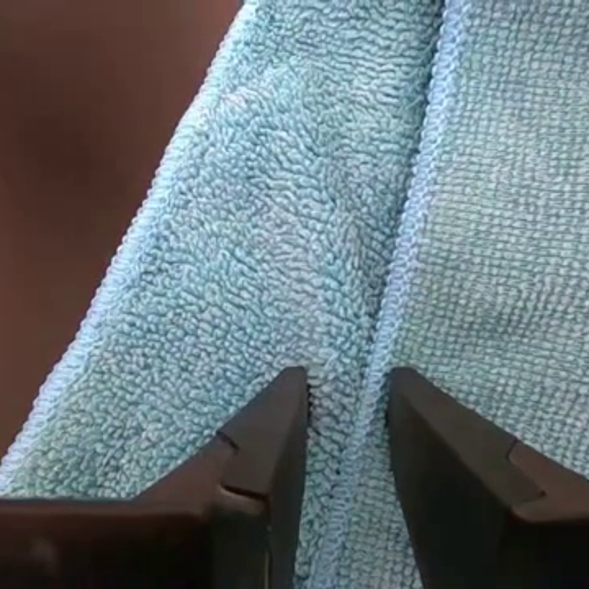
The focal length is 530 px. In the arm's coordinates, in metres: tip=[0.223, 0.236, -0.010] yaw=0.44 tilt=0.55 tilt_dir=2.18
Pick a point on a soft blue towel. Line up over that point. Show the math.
Soft blue towel: at (584, 136)
Spot straight below the gripper: (352, 389)
Error right in the image ~ 0.051 m
Error up in the image ~ 0.054 m
Image right, in the arm's axes = (cos(yaw), sin(yaw)) = (cos(0.44), sin(0.44)) = (0.905, 0.426)
Image up, in the arm's axes = (-sin(yaw), cos(yaw)) = (-0.426, 0.905)
Move = error right * image right + error up * image up = 0.051 * (0.905, 0.426) + 0.054 * (-0.426, 0.905) = (0.023, 0.071) m
Target = tip + move = (0.223, 0.236) + (0.023, 0.071) = (0.246, 0.307) m
Distance to move = sqrt(0.023**2 + 0.071**2) = 0.075 m
Lined up before the move (within 0.02 m)? 0.075 >= 0.02, so no
